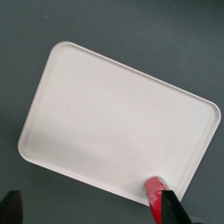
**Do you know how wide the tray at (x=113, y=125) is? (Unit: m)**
0.263 metres

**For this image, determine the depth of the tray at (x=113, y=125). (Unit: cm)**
49.6 centimetres

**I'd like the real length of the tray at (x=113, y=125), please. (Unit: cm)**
38.0 centimetres

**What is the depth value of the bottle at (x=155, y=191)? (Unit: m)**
0.455 metres

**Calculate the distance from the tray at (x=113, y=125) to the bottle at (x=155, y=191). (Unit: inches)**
6.1 inches

